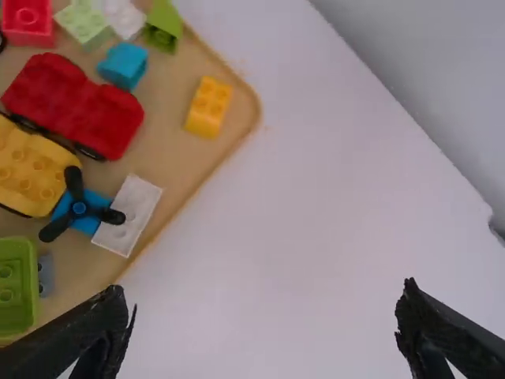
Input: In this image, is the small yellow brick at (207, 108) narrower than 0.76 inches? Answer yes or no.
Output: no
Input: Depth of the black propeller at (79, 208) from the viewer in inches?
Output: 9.3 inches
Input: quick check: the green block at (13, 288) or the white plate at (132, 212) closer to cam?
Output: the green block
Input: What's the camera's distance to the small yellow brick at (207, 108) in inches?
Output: 11.4 inches
